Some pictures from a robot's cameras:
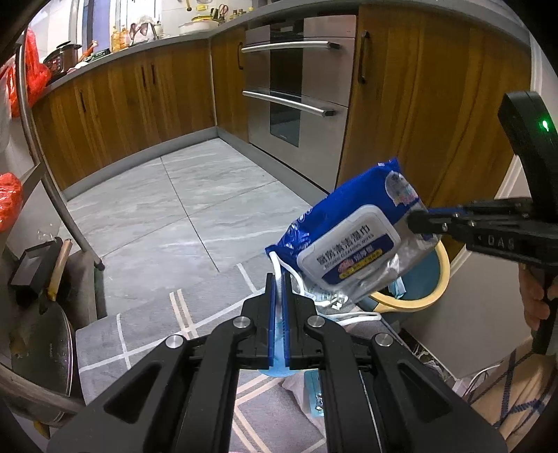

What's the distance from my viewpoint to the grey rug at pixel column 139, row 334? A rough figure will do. Roughly 10 in.
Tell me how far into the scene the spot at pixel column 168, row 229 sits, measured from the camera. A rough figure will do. It's 30 in away.
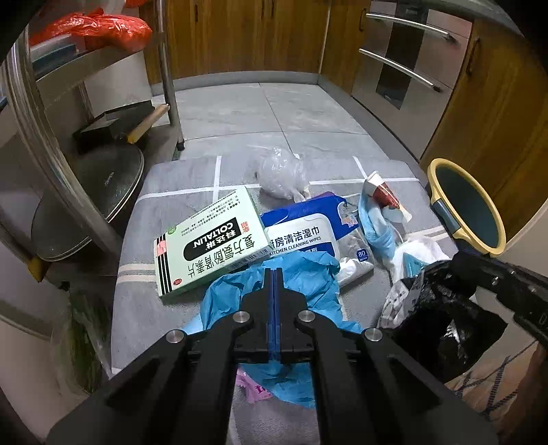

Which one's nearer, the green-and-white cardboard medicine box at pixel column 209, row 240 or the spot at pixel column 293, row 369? Pretty sure it's the spot at pixel column 293, row 369.
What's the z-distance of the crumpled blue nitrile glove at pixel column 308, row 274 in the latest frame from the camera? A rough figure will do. 7 in, roughly.
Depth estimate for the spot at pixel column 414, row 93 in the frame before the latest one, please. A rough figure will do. It's about 13 in away.
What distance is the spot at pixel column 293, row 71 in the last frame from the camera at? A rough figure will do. Somewhere near 47 in.
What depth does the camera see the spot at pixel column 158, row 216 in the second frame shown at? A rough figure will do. Roughly 10 in from the viewpoint.
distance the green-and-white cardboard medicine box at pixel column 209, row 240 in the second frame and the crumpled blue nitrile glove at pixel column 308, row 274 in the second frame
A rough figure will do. 4 in or so.
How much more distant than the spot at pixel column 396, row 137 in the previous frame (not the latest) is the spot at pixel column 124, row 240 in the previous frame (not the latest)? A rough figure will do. Looks like 11 in.
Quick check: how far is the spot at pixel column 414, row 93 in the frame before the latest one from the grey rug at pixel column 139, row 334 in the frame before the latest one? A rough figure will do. The distance is about 28 in.
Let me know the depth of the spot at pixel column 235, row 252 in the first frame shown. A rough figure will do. Looks like 27 in.
